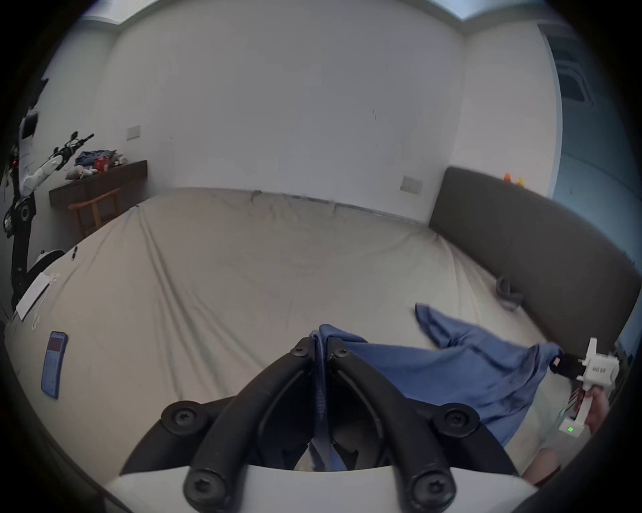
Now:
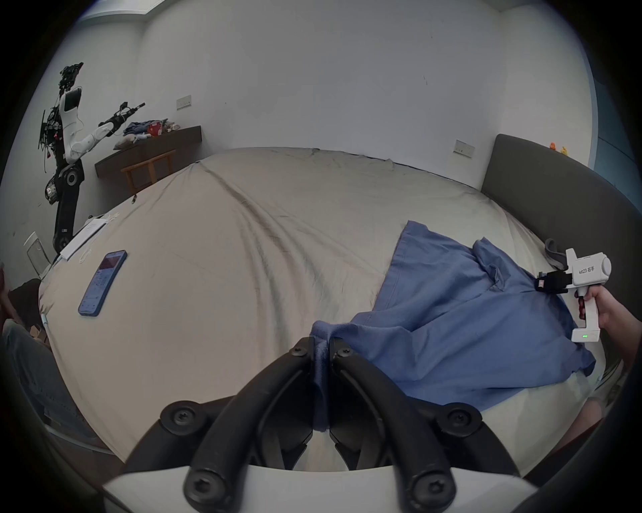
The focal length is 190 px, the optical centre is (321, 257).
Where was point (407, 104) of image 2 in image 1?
[352, 141]
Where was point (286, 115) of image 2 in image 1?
[228, 154]
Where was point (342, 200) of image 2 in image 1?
[259, 276]
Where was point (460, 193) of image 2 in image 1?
[405, 236]
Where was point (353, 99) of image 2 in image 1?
[297, 137]
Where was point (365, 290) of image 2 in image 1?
hidden
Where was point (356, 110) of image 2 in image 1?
[299, 149]
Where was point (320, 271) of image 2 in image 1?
[219, 382]
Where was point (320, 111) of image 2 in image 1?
[262, 150]
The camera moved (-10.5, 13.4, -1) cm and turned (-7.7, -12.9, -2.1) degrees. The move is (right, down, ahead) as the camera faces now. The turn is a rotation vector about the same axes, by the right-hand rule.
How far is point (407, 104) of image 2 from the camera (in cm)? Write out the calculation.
Same point in image 1: (352, 141)
Lens distortion: too large to triangulate
Depth by eye ≈ 88.6 cm
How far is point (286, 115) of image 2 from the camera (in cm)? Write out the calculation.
Same point in image 1: (228, 154)
Lens distortion: too large to triangulate
Depth by eye ≈ 103.9 cm
